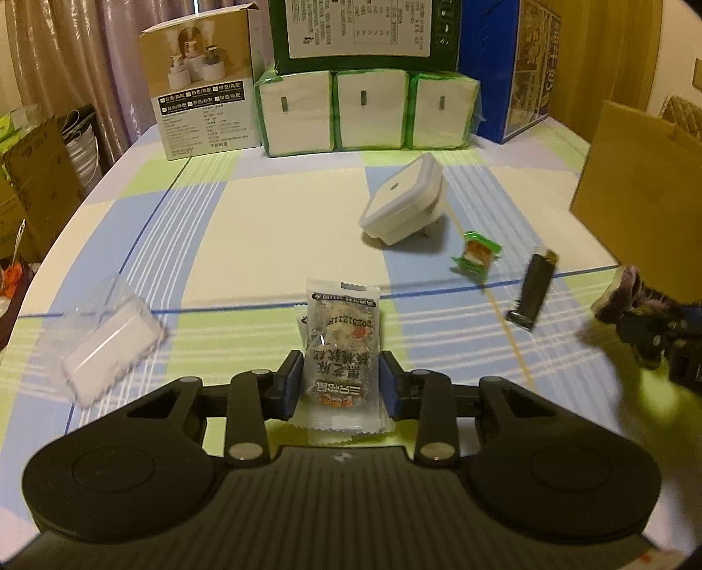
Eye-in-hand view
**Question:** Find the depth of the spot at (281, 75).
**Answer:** 11.5 in

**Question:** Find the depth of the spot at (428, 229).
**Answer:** 10.1 in

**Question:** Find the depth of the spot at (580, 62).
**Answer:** 18.0 in

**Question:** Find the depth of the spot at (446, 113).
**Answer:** 13.1 in

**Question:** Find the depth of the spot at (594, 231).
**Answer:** 9.9 in

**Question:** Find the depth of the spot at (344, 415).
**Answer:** 5.5 in

